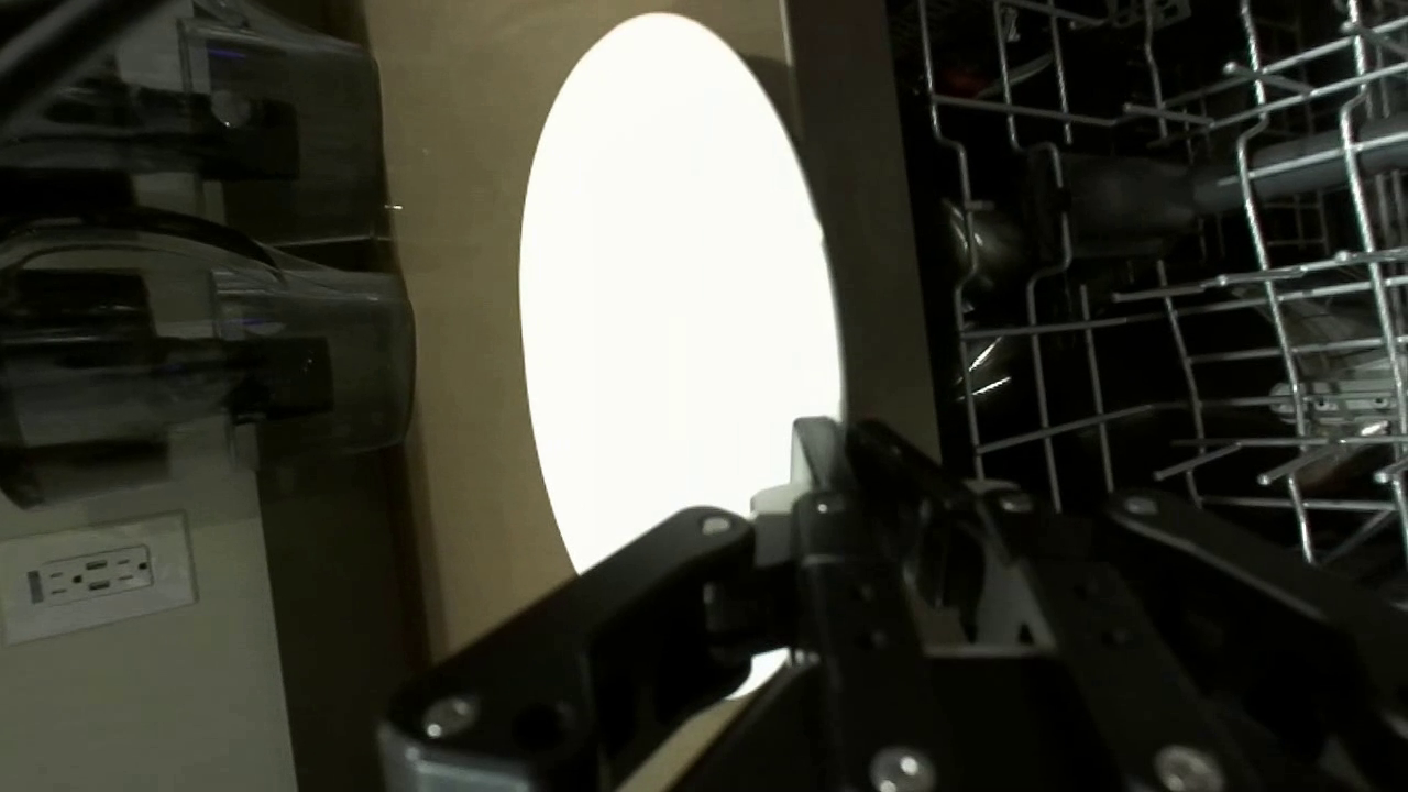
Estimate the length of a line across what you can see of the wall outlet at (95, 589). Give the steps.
True span ≈ 7.8 cm
Opposite edges: (85, 529), (101, 624)
Span in the image = sqrt((101 - 85)^2 + (624 - 529)^2) = 96 px
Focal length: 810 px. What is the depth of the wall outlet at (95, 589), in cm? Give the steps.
Distance from the camera = focal length * true span / span in the image = 810 * 7.8 / 96 = 65.8 cm
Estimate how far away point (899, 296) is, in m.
0.237
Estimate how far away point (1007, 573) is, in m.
0.104
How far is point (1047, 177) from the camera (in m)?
0.398
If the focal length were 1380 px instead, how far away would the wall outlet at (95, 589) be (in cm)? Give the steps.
Distance from the camera = focal length * true span / span in the image = 1380 * 7.8 / 96 = 112.1 cm
